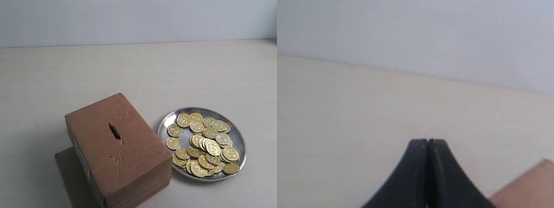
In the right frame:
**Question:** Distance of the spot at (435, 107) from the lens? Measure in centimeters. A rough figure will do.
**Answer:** 65 cm

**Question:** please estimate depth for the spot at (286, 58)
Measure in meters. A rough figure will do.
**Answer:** 0.66 m

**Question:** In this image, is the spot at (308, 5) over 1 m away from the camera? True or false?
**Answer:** false

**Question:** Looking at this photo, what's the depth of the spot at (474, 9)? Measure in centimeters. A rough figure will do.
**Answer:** 68 cm

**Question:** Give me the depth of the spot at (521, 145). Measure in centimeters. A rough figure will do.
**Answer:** 61 cm

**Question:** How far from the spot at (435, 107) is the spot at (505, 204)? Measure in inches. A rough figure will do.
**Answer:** 14 in

